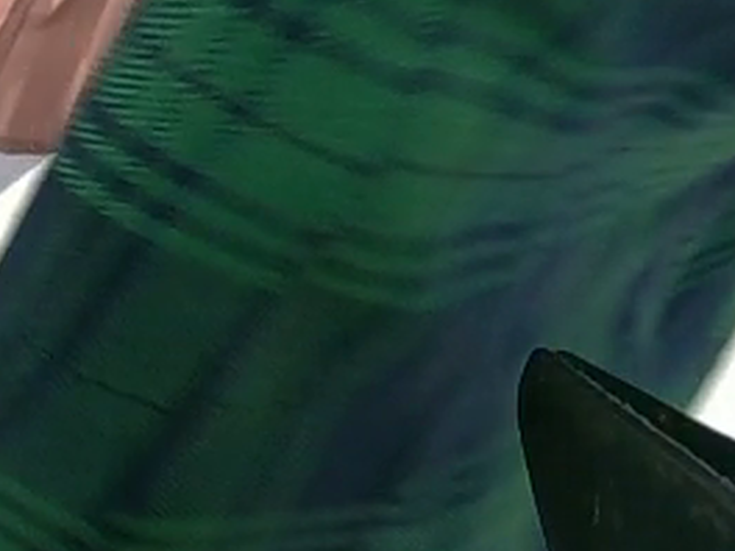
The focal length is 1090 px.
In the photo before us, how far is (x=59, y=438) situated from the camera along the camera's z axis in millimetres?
130

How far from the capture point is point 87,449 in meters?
0.13

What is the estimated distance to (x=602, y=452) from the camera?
0.413 feet

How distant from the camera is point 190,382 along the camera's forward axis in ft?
0.43
